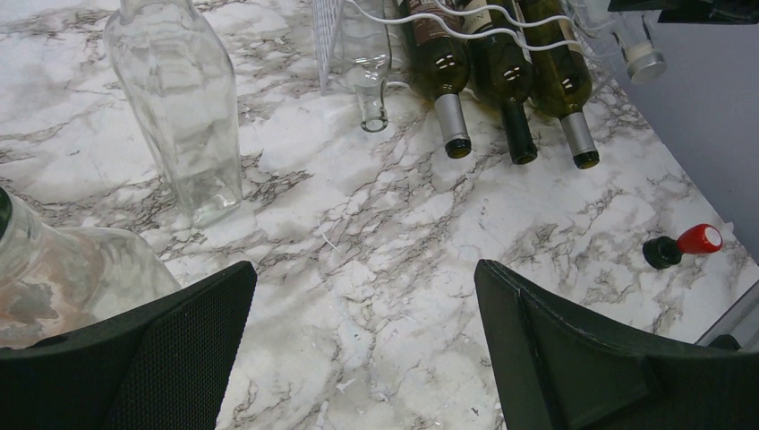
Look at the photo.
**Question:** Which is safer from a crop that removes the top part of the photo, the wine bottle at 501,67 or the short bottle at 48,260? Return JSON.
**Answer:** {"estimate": "the short bottle"}

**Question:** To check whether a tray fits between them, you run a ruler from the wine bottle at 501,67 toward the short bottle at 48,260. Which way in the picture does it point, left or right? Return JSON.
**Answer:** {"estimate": "left"}

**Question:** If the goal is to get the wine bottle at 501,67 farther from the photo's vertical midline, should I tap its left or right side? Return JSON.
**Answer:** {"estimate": "left"}

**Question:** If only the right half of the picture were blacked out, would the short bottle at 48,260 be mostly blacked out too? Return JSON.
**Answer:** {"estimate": "no"}

